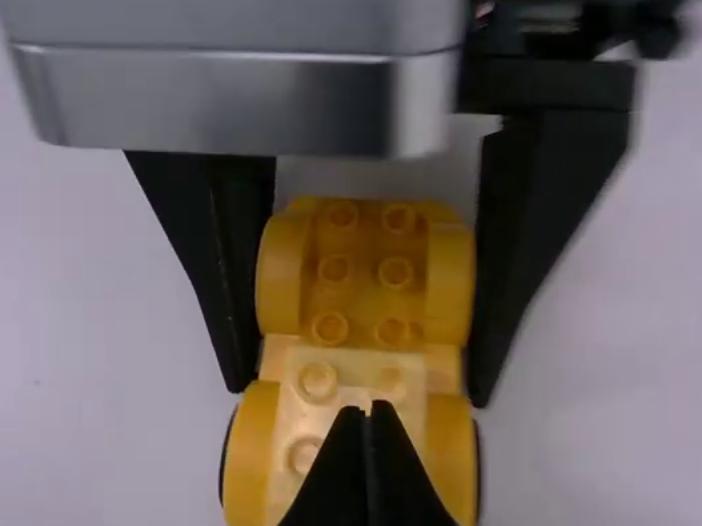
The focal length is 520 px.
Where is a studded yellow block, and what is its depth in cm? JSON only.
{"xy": [366, 282], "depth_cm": 13.8}
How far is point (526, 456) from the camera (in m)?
0.141
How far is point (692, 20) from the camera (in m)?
0.203
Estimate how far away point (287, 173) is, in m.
0.179
